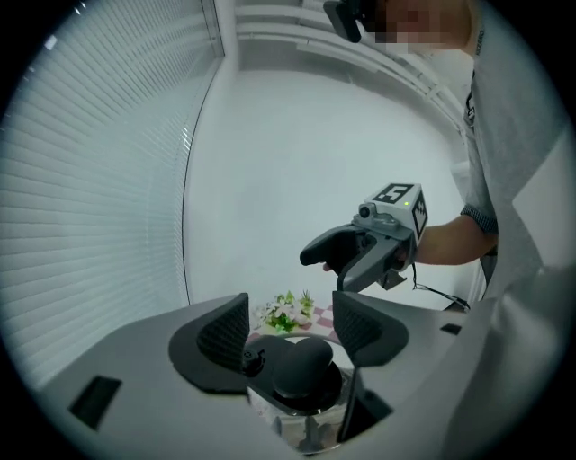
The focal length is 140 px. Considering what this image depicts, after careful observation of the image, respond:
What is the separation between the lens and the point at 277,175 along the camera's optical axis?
790 mm

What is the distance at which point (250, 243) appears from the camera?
0.77m

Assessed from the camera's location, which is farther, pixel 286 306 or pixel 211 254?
pixel 211 254

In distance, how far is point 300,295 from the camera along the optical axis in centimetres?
79.0

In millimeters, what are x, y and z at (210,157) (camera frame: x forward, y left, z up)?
(661, 447, 397)

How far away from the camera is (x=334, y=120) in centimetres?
82.5

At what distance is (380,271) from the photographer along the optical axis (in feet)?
0.41

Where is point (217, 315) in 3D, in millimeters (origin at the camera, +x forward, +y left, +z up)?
(53, 33, -42)

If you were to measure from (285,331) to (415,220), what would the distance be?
477 millimetres

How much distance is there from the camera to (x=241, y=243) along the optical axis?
0.77m

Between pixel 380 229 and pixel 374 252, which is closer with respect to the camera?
pixel 374 252

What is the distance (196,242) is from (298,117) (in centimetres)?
101.4

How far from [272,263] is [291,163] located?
2.039ft

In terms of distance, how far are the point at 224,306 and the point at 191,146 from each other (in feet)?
2.31

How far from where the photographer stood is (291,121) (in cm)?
79.6

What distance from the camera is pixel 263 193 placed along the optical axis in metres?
0.78

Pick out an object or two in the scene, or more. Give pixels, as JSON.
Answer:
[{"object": "wall", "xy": [89, 180]}, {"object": "knob", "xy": [302, 365]}]

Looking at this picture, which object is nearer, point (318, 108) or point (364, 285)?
point (364, 285)
